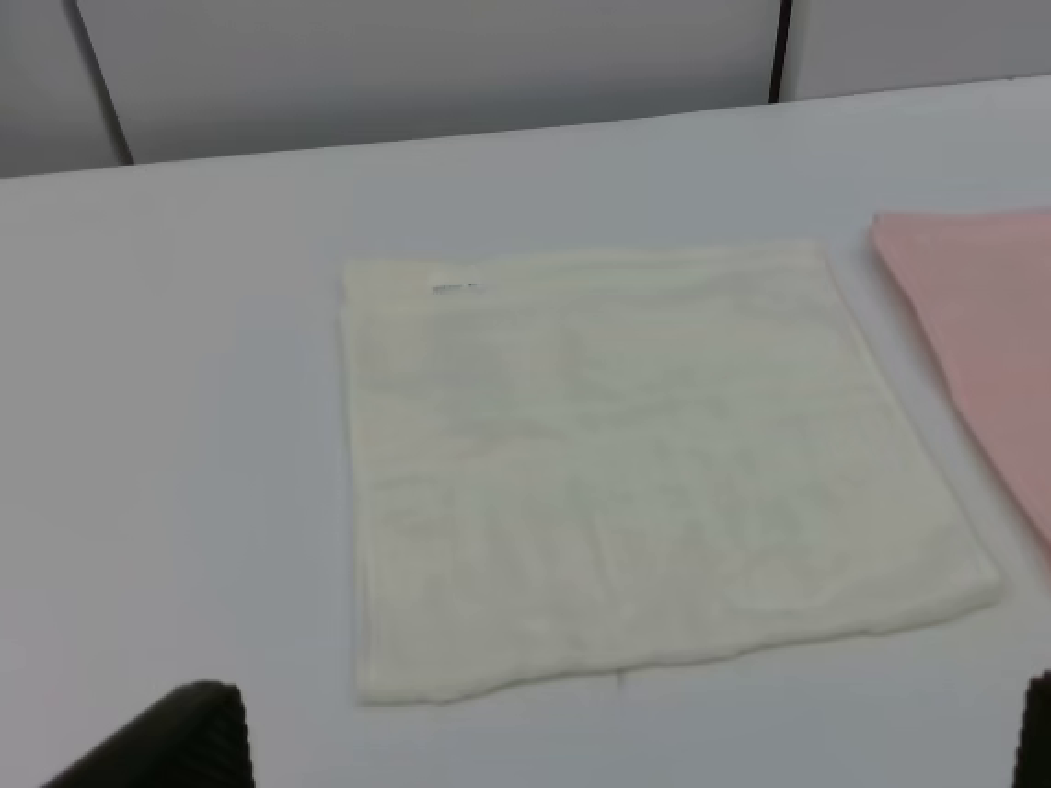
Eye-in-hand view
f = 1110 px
I need the width of the cream-white towel.
[1] 48.1cm
[2] 25.1cm
[3] 92.4cm
[4] 13.1cm
Answer:
2
